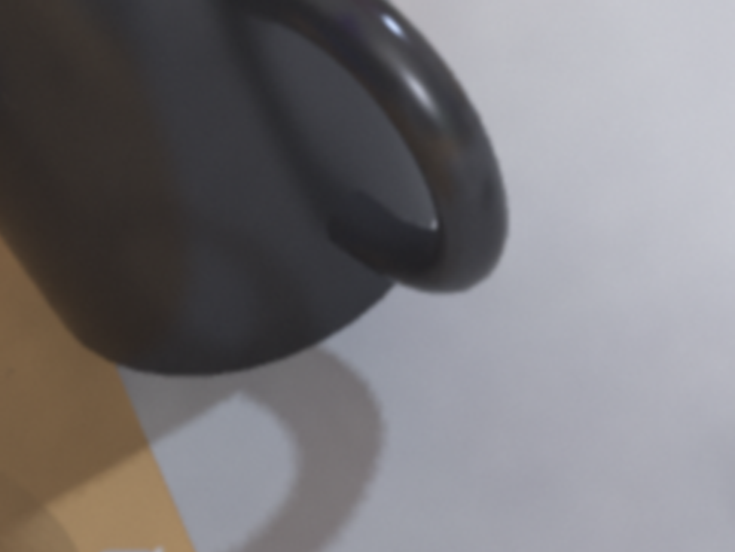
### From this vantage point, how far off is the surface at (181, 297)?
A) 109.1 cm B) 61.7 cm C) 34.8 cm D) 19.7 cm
D

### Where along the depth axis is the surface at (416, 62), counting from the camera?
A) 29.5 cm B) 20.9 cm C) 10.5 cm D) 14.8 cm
D

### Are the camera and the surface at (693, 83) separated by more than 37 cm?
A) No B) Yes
A

